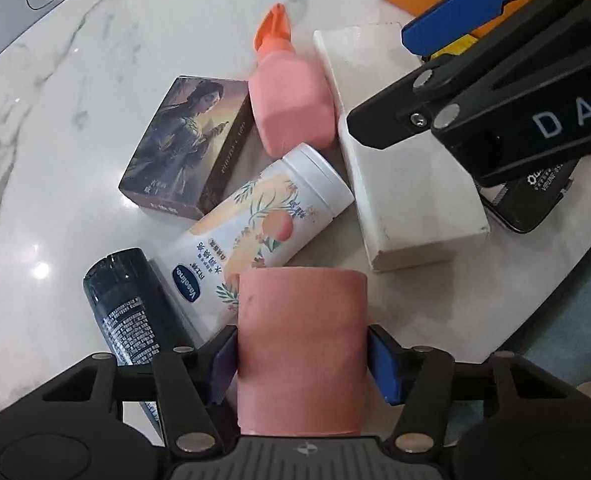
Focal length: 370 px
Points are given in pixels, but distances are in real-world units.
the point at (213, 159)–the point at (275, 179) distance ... 3.9 cm
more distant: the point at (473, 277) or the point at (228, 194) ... The point at (228, 194)
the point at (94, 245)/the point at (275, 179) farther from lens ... The point at (94, 245)
